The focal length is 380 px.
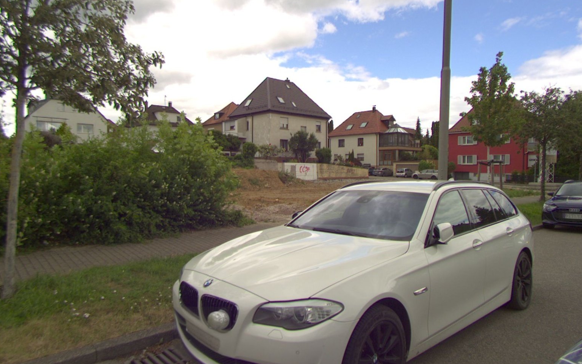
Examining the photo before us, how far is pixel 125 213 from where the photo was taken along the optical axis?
726 cm

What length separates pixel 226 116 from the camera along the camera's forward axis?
195 ft

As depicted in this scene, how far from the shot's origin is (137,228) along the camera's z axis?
7.19 meters

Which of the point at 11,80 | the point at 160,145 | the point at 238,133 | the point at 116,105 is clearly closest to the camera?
the point at 116,105

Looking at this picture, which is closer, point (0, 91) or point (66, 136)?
point (0, 91)

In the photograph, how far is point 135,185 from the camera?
7.45 m

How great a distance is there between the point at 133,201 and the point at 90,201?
987mm

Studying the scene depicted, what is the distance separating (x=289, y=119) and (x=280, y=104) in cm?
219

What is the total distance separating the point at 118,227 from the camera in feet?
22.4

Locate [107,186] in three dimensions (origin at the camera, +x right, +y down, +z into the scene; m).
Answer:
(-3.46, 0.08, 6.91)

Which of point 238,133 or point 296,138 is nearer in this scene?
point 296,138

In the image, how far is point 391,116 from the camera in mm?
71596

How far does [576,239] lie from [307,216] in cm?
824

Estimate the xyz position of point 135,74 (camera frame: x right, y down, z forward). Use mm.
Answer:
(-1590, -1063, 3742)

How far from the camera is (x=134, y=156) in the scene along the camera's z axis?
834 centimetres

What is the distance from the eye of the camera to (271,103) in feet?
155

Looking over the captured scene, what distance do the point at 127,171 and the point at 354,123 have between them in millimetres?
69657

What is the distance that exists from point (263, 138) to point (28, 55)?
44.1m

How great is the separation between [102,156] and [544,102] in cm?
1884

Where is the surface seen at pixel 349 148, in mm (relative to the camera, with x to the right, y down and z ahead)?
(11363, -6312, 74129)

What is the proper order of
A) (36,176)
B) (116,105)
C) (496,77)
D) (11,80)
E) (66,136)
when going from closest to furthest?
(116,105)
(11,80)
(36,176)
(66,136)
(496,77)

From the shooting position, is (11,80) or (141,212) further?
(141,212)

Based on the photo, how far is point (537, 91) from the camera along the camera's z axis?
693 inches
